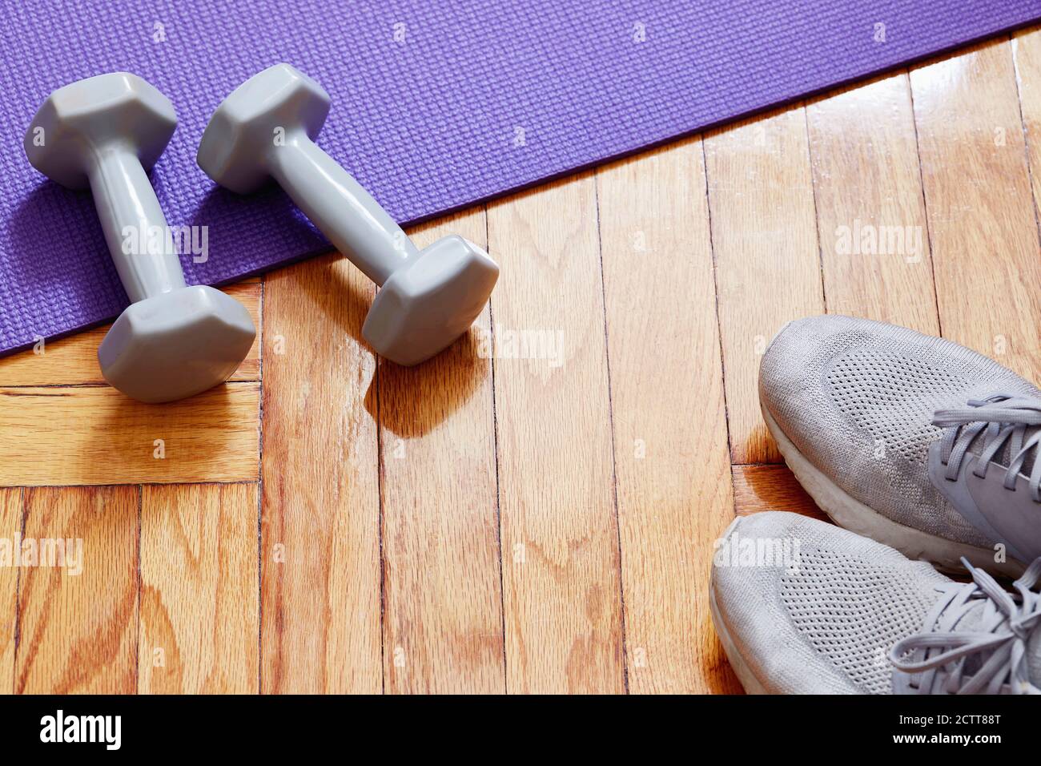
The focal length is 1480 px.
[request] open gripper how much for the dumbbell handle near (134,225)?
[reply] Approximately 0.030 meters.
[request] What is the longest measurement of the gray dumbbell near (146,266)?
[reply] Approximately 0.165 meters.
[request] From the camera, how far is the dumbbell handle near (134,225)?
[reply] About 0.743 meters.
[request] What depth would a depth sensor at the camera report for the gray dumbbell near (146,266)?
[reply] I'd estimate 0.733 meters.
